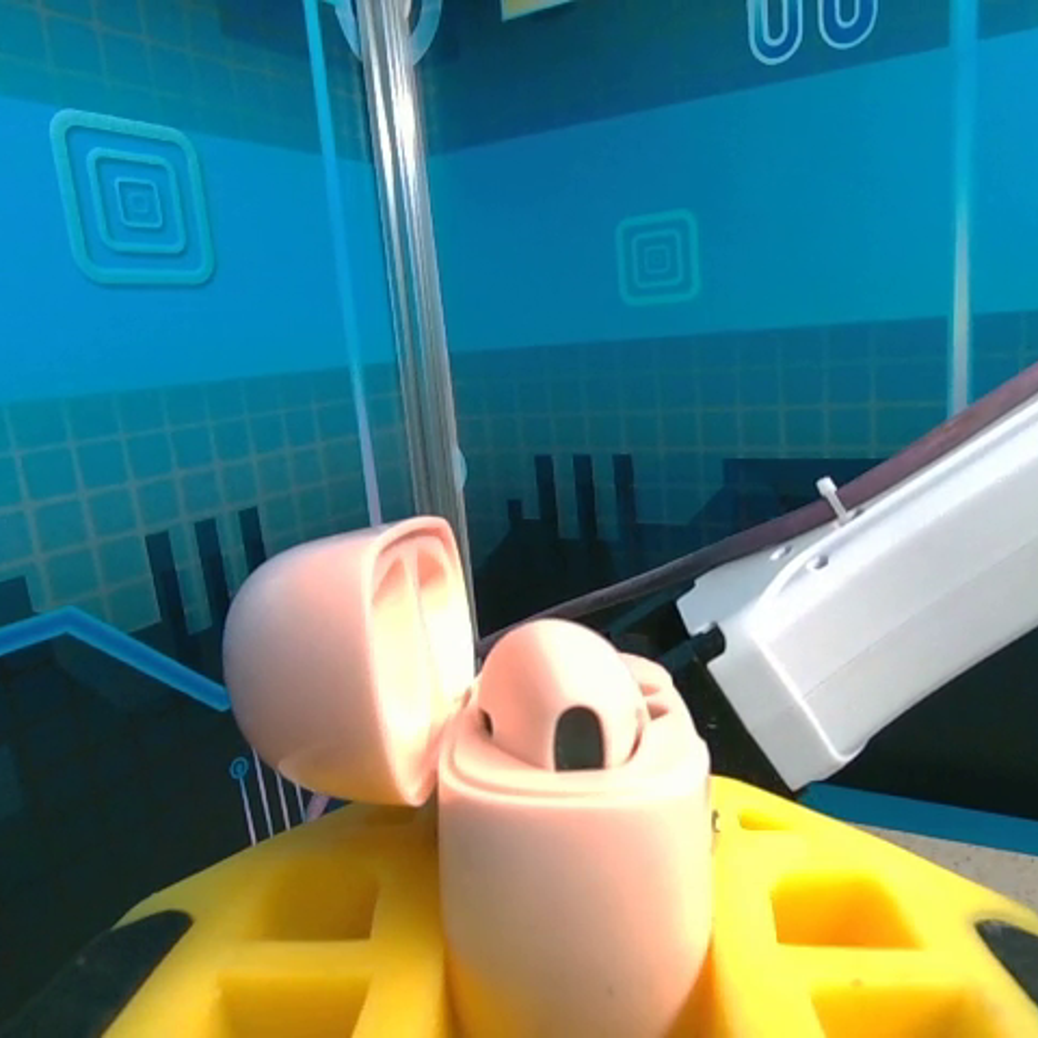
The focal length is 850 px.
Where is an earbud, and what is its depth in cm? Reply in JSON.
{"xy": [561, 701], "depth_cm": 6.4}
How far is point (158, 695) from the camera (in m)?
0.633
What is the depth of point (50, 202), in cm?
55.6
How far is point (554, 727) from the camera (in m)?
0.063
